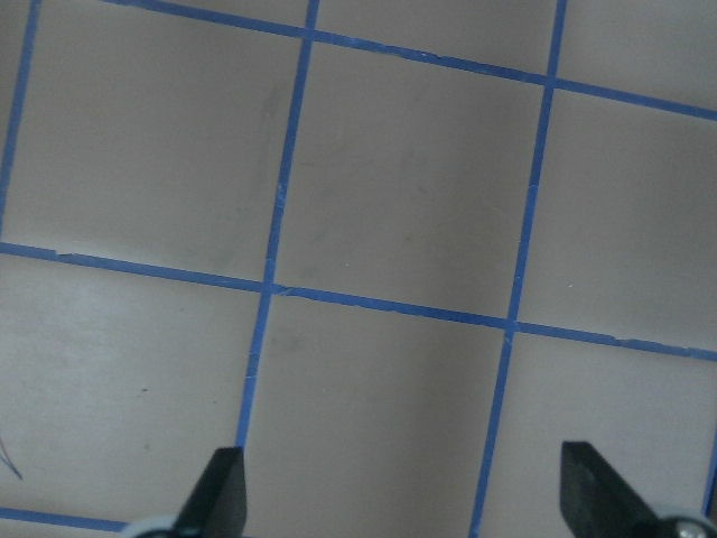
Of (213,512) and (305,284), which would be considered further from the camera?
(305,284)

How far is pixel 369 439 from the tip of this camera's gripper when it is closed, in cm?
35.4

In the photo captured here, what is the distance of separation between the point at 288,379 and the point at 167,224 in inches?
7.12

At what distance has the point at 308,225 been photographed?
1.598ft

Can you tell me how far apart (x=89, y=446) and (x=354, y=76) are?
0.419m

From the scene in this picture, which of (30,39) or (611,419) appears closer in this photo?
(30,39)

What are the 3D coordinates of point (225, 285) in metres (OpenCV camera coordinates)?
(-0.125, 0.015, 0.482)

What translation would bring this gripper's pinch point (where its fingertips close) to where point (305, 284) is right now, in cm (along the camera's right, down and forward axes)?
(-6.4, -4.4, 32.8)

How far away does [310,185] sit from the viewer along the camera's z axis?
0.486m

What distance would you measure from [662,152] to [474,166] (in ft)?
0.631

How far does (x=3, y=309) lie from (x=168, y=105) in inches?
9.26

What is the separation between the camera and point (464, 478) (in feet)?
1.664

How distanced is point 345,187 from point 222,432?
0.255 metres

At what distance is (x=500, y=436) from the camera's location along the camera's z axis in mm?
509

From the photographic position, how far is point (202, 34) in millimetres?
474

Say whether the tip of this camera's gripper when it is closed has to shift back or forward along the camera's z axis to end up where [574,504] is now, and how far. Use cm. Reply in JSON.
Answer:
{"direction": "back", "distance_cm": 2.4}

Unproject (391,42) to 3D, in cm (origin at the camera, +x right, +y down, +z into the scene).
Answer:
(2.9, -21.3, 48.9)

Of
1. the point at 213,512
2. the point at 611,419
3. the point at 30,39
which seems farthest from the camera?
the point at 611,419

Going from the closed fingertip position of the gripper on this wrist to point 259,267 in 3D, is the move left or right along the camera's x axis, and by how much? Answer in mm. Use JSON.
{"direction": "left", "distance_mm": 106}

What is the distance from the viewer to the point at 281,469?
1.611 ft

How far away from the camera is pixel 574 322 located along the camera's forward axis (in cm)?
51.2

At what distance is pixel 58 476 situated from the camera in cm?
47.3

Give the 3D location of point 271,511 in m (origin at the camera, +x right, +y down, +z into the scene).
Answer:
(-0.084, 0.229, 0.491)

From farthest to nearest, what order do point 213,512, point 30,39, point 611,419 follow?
1. point 611,419
2. point 30,39
3. point 213,512

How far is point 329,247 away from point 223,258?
0.323 feet

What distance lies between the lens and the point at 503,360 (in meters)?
0.507

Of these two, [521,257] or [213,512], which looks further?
[521,257]
